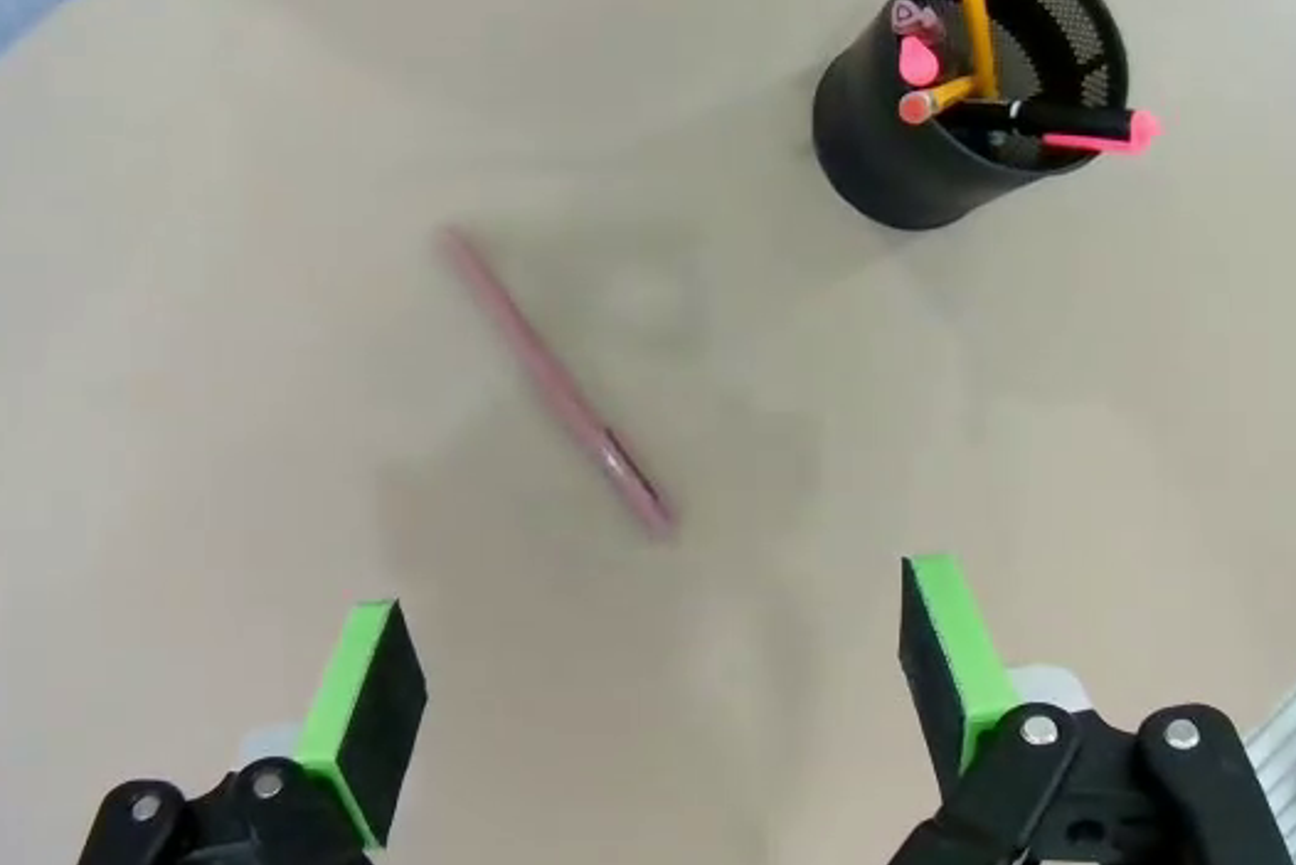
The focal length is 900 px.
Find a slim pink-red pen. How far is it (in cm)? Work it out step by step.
Location: (558, 393)
Opposite edges: (443, 236), (669, 534)
Apparent size = √((669 - 443)² + (534 - 236)²) = 374 px
Physical size ≈ 14.2 cm
Depth = focal length · physical size / apparent size = 900 · 14.2 / 374 = 34.2 cm
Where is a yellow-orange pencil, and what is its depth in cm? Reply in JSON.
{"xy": [920, 104], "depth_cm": 23.4}
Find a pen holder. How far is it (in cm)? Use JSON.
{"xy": [915, 178], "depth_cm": 28.9}
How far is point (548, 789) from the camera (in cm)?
32.9
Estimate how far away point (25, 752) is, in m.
0.311
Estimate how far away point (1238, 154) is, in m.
0.360
